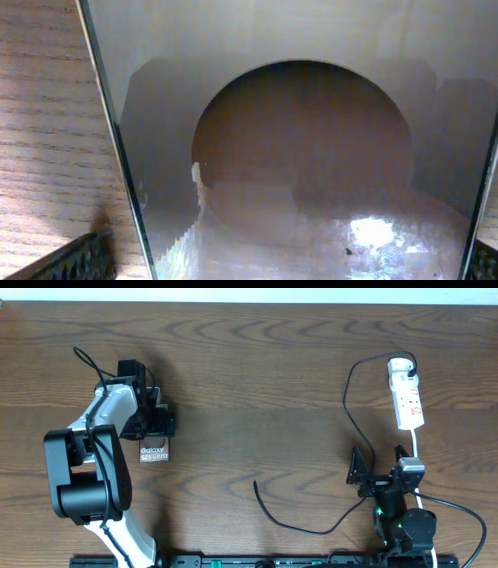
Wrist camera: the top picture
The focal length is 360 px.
Pick the farther one: the point at (253, 252) or the point at (274, 87).
=> The point at (253, 252), by depth.
What's the depth of the phone at (299, 152) in this frame? Measure in cm.
=> I'd estimate 8.3 centimeters.
Depth of the point at (339, 149) from the viewer? Measure in cm.
=> Estimated at 8.1 centimeters.
how far away is the point at (207, 195) from the camera in this shot
Measure in cm.
=> 9.2 centimeters from the camera.
how far away is the point at (410, 185) from the camera in this shot
Measure in cm.
=> Looks like 8.3 centimeters.
Between the phone at (299, 152) and the point at (253, 252), how far is it? Measure in cm.
=> About 3.3 centimeters apart.
depth of the point at (219, 157)
Measure in cm.
=> 8.7 centimeters from the camera.
